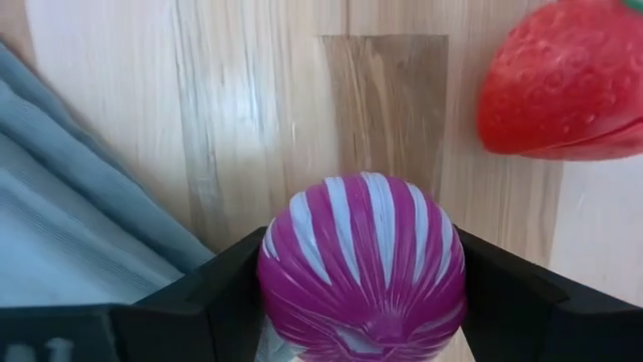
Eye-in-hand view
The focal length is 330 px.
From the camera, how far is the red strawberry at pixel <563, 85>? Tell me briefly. Roughly 75 millimeters from the viewpoint.
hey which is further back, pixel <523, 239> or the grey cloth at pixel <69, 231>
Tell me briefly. Pixel <523, 239> lies farther out.
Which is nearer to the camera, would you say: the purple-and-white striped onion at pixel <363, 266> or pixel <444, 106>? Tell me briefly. The purple-and-white striped onion at pixel <363, 266>.
